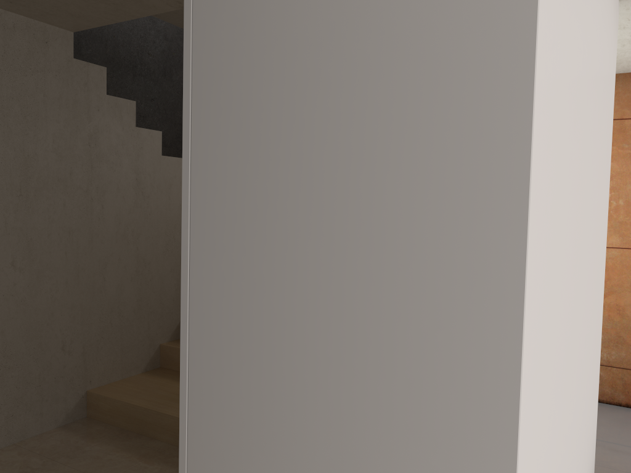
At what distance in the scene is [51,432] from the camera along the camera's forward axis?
11.2 ft

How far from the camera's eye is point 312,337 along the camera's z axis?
87 centimetres

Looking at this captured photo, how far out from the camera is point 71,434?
3.37 metres

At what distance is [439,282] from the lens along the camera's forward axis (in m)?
0.76

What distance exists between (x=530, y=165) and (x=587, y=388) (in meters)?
1.59

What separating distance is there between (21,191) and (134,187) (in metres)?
0.83

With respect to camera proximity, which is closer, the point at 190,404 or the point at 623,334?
the point at 190,404

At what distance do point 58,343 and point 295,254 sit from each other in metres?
3.09

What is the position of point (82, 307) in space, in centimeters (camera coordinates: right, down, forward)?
(-153, 47, 359)

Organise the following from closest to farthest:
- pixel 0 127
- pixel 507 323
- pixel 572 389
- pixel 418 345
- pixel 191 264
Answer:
pixel 507 323 → pixel 418 345 → pixel 191 264 → pixel 572 389 → pixel 0 127

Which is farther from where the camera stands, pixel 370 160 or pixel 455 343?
pixel 370 160

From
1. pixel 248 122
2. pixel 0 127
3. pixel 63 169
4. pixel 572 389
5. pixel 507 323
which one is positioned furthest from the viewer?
pixel 63 169

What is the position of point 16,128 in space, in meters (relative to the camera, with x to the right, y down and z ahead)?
(-1.72, -0.62, 3.15)

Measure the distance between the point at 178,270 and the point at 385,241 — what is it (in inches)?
147

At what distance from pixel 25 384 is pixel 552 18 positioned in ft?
11.3

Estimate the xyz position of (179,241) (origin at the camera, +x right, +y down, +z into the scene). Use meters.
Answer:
(-1.08, 0.04, 4.33)

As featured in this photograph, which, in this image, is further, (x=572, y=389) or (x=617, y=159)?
(x=617, y=159)

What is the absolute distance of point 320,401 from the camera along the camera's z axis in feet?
2.84

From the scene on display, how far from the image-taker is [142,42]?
16.1 ft

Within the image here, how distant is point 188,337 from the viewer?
1.01 meters

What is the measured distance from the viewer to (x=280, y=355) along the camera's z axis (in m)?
0.90

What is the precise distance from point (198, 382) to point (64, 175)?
286 centimetres

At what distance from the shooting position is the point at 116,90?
4.70 meters
